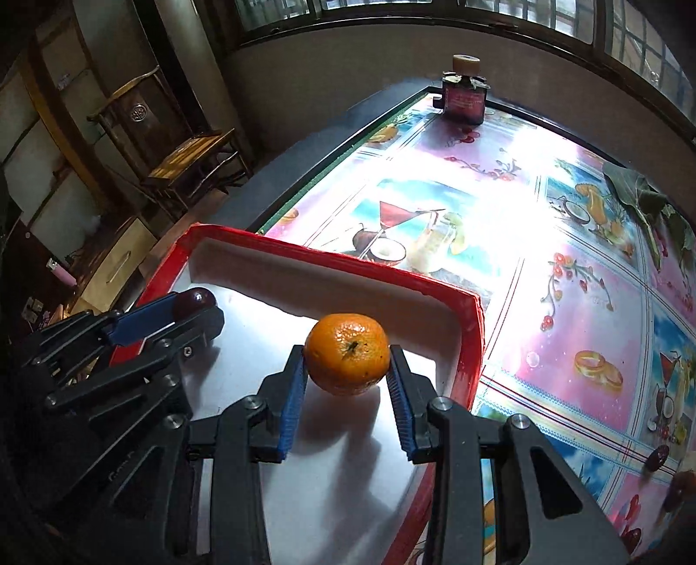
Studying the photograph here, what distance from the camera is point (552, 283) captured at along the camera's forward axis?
14.9 cm

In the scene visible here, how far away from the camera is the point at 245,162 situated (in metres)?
1.207

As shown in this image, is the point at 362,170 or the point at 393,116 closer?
the point at 362,170

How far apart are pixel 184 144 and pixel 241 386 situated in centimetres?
150.5

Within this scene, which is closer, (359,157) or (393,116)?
(359,157)

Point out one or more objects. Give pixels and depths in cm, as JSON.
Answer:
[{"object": "orange", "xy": [346, 353], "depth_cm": 10.2}]

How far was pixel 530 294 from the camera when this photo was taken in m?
0.149

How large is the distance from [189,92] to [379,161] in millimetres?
1523

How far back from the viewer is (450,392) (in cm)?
12.2

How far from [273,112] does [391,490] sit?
1760 mm

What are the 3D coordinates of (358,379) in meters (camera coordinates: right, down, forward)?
(0.005, 0.037, 0.102)

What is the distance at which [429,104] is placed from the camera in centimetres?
30.6

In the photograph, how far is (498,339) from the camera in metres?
0.140

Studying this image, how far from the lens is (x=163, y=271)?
163 millimetres

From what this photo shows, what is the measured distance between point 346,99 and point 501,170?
46.77 inches

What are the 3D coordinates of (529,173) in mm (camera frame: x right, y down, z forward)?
(190, -116, 209)

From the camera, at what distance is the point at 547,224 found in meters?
0.174

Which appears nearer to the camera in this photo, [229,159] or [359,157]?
[359,157]
